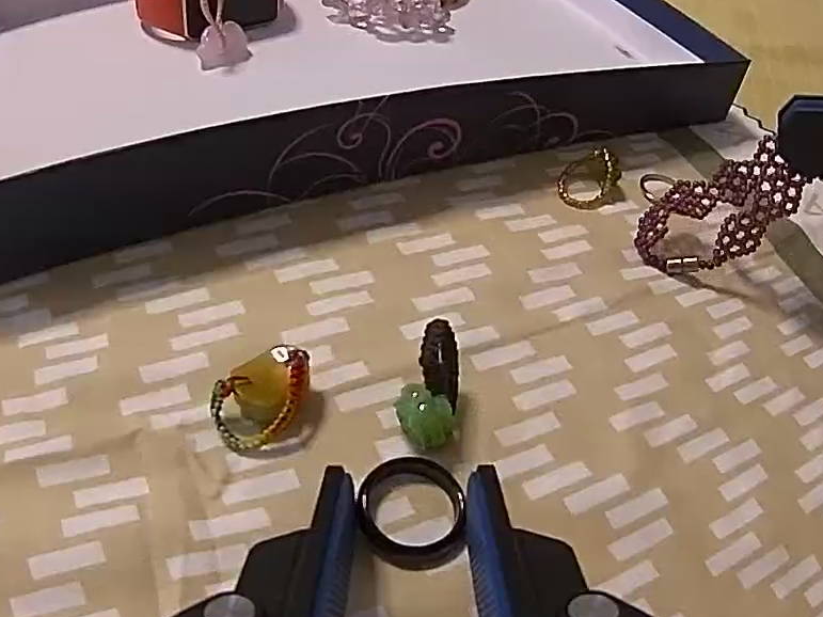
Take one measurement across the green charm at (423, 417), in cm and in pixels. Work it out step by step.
True size ≈ 1.5 cm
Edges: (400, 394), (450, 443)
Size in the image = √((450 − 400)² + (443 − 394)²) = 70 px
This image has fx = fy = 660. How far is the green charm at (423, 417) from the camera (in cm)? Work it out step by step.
Distance = focal length × true size ÷ size in the image = 660 × 1.5 ÷ 70 = 14.1 cm
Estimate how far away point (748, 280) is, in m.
0.19
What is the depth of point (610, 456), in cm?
14.6
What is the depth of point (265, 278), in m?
0.17
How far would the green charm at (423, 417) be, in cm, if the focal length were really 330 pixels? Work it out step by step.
Distance = focal length × true size ÷ size in the image = 330 × 1.5 ÷ 70 = 7.1 cm
